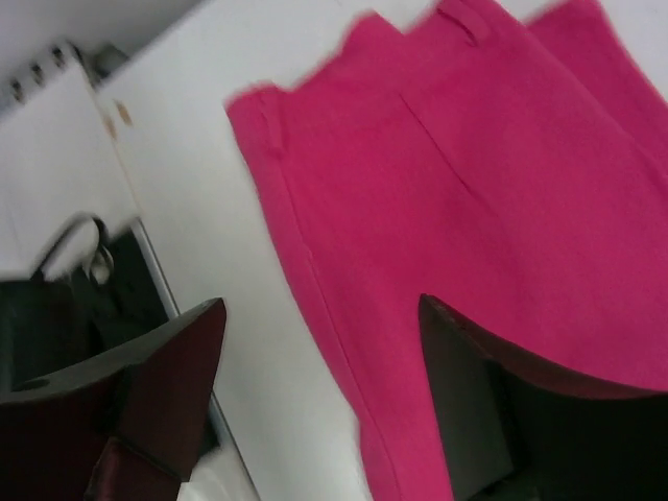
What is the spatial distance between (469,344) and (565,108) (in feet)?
0.782

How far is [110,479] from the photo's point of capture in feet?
0.245

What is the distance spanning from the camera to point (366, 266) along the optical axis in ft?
0.940

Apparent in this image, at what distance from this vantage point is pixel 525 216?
0.263m

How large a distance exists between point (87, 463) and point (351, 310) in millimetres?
224

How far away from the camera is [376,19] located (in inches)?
12.48

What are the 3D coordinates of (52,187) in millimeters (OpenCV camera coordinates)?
(-270, -63, 389)

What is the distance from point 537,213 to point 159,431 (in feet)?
0.812

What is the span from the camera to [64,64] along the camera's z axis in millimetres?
419

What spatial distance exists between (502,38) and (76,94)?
388mm

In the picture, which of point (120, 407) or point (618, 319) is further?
point (618, 319)

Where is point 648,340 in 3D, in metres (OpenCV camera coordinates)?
(0.179, 0.050, 0.233)

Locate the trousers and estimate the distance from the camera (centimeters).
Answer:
[470,209], 27.1 centimeters

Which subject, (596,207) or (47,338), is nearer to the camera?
(47,338)

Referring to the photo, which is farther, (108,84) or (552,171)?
(108,84)

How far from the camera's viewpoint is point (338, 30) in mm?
332

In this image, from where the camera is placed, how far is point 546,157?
0.267m

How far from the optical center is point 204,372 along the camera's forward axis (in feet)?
0.408
